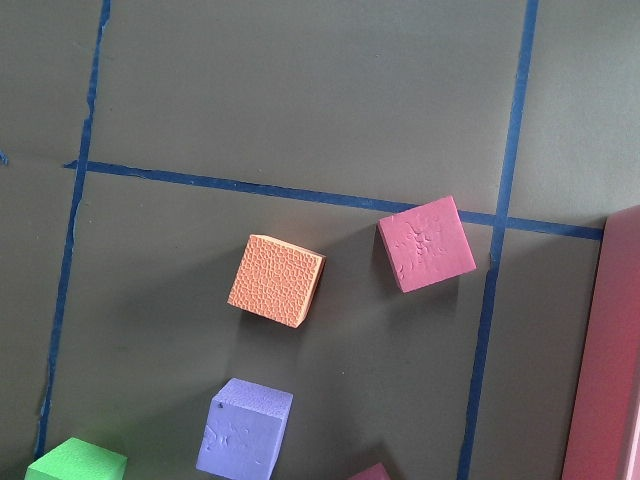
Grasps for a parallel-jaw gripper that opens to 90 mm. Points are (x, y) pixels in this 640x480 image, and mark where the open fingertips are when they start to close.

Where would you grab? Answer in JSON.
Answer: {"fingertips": [[236, 262], [326, 294]]}

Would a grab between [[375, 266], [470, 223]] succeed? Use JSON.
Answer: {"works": true}

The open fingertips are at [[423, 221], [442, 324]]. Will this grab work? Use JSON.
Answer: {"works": false, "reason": "finger_hits_object"}

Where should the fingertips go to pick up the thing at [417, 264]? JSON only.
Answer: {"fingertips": [[376, 259], [469, 229]]}

